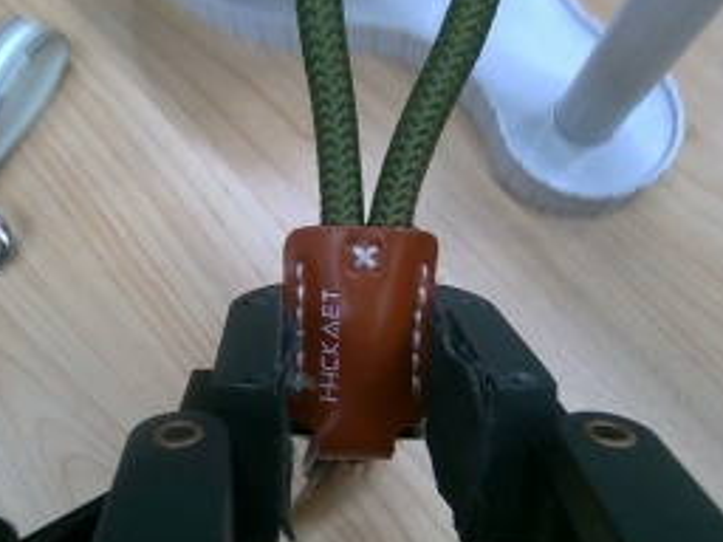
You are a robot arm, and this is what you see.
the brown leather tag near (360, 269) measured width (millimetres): 19
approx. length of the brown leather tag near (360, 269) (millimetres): 35
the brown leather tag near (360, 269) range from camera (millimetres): 89
